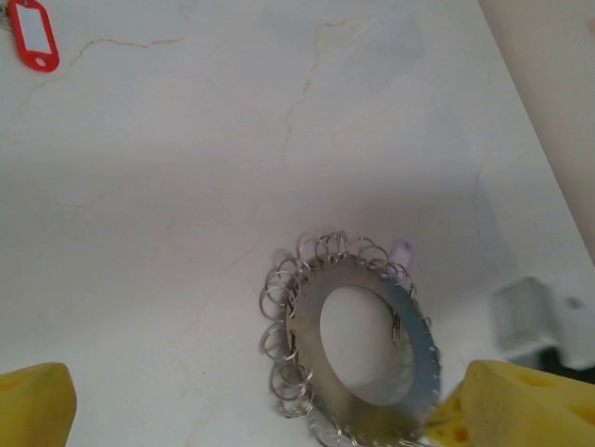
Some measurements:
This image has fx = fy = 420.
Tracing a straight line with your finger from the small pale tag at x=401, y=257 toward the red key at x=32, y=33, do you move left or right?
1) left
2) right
1
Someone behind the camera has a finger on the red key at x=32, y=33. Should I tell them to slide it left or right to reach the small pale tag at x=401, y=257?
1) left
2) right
2
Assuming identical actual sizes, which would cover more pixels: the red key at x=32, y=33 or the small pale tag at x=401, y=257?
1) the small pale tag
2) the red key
2
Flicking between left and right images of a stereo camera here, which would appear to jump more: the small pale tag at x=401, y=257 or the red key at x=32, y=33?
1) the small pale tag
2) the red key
2
